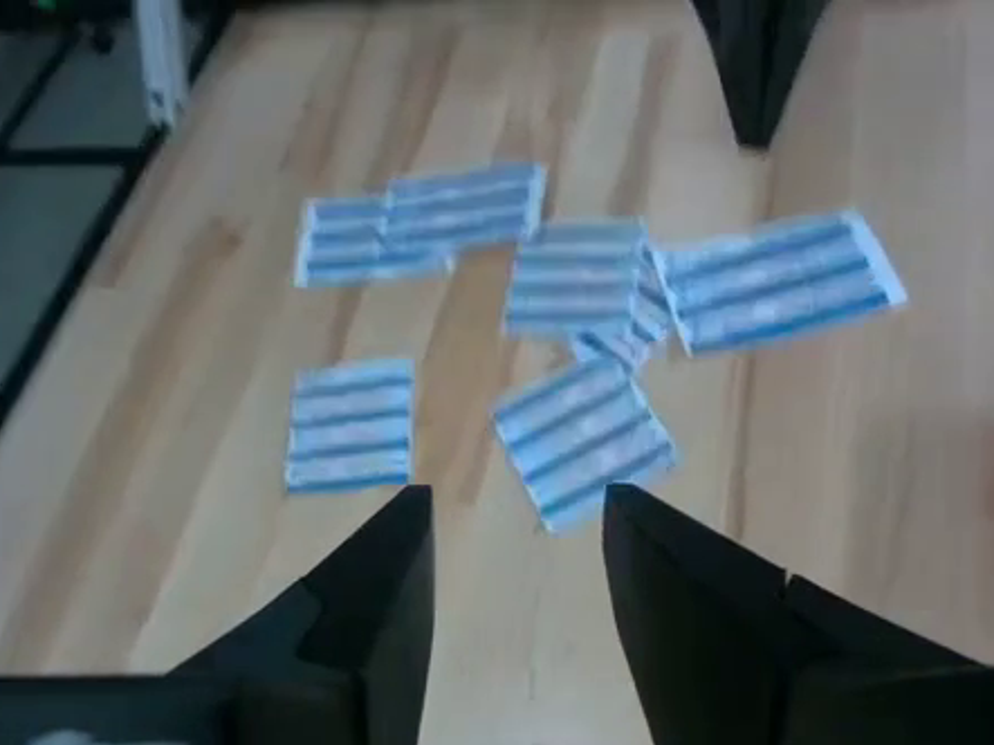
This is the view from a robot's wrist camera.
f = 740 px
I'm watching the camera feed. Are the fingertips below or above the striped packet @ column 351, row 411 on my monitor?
below
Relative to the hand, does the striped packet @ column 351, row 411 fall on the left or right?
left
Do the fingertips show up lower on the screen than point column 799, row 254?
yes
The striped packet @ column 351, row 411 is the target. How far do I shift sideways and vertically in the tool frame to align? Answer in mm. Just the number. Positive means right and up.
-63, -70
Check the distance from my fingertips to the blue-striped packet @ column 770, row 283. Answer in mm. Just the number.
247
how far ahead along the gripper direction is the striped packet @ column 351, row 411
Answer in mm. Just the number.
222
